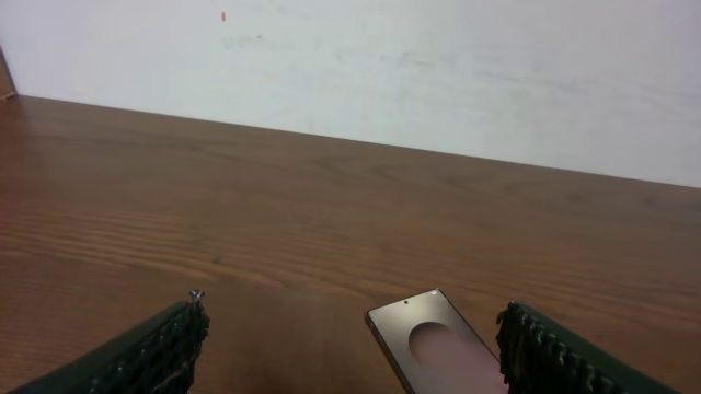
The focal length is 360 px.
Estimate the true distance between the white wall near (439, 76) and the phone near (439, 349). (in m) Leave out the unit.
0.429
I want to know how far the phone near (439, 349) is from the camera. (in m) Leave out the unit.
0.276
In the actual world, the point at (6, 186) is how far from the point at (309, 333)? (in m) Leave out the unit.
0.379
Judge whether the point at (309, 333) lies more than 0.2 meters away from the camera. Reply YES or NO.
YES.
